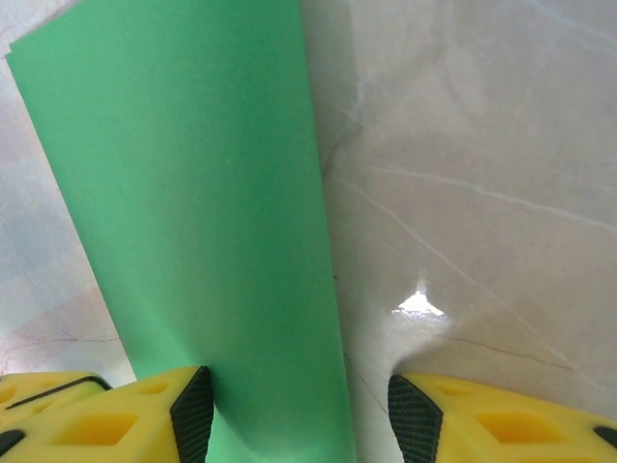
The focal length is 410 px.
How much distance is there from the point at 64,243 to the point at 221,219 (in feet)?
0.25

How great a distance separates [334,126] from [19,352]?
0.19 metres

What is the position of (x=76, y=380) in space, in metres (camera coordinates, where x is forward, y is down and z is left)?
(0.115, 0.043, 0.067)

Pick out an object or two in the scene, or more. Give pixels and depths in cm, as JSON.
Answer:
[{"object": "paper", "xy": [190, 190], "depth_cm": 8.2}]

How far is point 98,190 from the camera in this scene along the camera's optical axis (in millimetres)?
102

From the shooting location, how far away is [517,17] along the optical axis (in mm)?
55

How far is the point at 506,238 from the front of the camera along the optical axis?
6.8 centimetres

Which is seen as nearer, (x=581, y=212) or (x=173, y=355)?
(x=581, y=212)

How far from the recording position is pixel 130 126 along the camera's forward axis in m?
0.09

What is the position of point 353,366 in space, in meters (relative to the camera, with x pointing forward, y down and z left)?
(0.094, 0.031, -0.011)

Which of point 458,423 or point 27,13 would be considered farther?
point 27,13

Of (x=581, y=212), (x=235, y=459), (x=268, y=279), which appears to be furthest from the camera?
(x=235, y=459)

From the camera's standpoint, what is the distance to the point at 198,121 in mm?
75

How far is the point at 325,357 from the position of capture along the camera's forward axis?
89 millimetres

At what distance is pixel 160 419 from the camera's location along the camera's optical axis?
65mm

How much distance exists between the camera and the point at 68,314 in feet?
0.48

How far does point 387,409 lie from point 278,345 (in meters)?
0.03

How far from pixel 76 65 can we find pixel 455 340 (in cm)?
9.9
